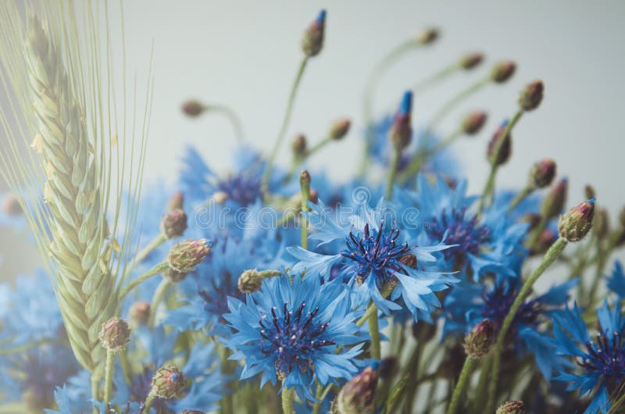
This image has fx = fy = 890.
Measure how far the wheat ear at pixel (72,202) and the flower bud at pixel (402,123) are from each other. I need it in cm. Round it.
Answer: ~13 centimetres
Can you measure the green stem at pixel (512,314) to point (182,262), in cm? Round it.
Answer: ~9 centimetres
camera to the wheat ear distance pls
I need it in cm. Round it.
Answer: ~22 centimetres
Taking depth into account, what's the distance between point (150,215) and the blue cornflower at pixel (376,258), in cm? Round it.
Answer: ~11 centimetres
